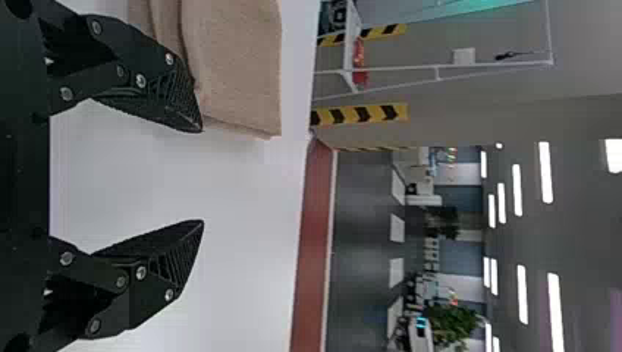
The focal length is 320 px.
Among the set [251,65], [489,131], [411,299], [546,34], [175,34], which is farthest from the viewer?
[411,299]

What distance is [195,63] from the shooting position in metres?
0.309

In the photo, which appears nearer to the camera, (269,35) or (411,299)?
(269,35)

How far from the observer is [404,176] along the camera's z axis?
824.7cm

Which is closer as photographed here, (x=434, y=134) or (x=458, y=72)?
(x=458, y=72)

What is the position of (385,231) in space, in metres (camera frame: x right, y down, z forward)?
(1.262, 1.026, 5.802)

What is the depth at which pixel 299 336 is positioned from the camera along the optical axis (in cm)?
262.7

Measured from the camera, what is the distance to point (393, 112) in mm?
2183

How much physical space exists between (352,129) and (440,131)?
25.94 inches

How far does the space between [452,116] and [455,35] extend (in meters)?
0.538

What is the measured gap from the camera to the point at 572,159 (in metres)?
4.369

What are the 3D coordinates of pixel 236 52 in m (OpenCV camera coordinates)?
(-0.090, -0.140, 0.363)

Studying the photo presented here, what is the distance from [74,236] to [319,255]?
2.786 m

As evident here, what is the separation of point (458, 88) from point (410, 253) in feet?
25.473

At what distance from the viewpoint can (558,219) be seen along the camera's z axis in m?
4.896

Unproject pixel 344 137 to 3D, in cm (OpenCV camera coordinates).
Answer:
(23.5, -31.2, 265.4)

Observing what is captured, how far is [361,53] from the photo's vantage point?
82.87 inches

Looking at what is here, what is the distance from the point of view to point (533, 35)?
1.918 m

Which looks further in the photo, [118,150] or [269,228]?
[269,228]

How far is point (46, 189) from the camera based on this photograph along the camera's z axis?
10.3 cm

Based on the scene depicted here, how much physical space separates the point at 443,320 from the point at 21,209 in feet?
30.273

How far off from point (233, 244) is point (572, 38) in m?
2.321

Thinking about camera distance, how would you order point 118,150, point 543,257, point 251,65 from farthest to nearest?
point 543,257
point 251,65
point 118,150
